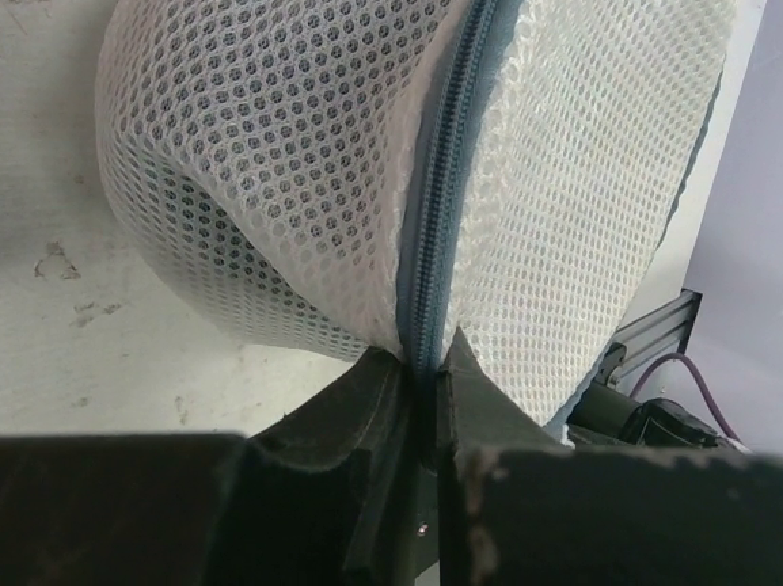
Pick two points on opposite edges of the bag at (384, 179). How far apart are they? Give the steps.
Physical span ~ 18.3 cm
Endpoints: (103, 179), (683, 179)
Apparent span = 683 - 103 = 580 px
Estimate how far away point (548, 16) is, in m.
0.125
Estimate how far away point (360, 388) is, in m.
0.097
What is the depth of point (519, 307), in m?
0.175
